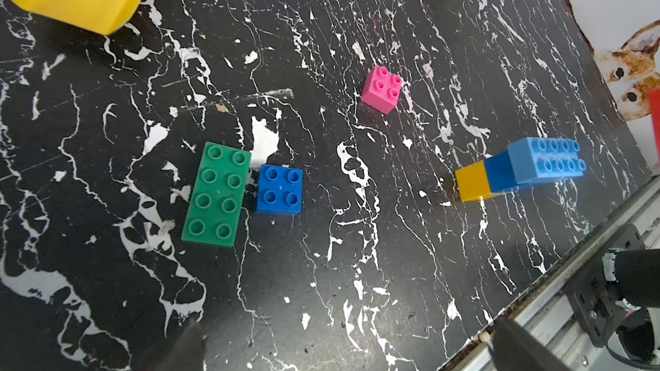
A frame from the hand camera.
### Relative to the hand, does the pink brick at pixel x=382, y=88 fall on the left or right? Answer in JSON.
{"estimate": "right"}

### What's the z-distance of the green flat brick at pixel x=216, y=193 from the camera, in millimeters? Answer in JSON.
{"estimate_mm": 200}

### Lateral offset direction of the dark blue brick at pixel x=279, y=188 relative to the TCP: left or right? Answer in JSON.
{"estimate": "left"}

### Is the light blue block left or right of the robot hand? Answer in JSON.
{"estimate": "right"}

